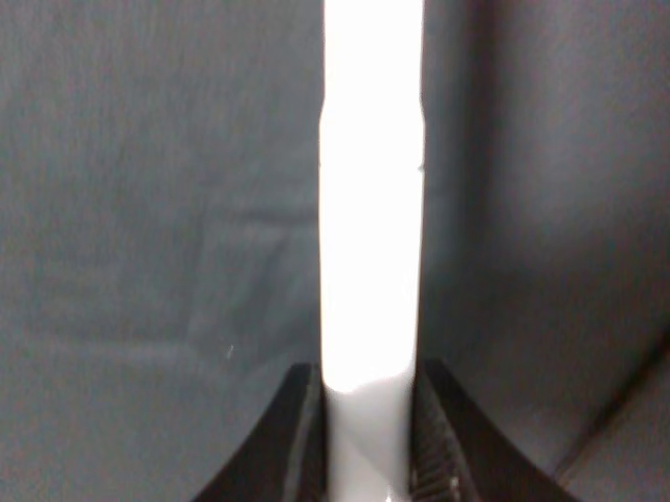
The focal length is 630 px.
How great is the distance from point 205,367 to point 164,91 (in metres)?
0.079

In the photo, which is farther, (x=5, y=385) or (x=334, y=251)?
(x=5, y=385)

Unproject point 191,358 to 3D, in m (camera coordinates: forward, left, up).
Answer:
(0.185, 0.044, -0.030)

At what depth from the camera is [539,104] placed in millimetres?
155

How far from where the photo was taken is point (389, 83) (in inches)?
4.17

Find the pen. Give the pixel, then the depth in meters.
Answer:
(372,209), 0.110 meters

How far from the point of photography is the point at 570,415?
0.611ft

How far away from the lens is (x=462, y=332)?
178 mm

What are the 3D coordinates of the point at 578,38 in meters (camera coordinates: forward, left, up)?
(0.150, -0.055, 0.051)

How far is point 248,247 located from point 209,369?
0.041 meters

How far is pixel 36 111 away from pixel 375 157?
100 mm

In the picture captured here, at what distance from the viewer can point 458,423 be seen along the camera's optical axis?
0.095 m

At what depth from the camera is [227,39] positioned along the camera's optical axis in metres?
0.153

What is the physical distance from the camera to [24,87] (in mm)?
159

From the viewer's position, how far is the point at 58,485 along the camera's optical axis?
8.04 inches

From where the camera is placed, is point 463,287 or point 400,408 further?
point 463,287

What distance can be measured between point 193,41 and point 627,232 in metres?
0.119

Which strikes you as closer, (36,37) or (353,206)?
(353,206)
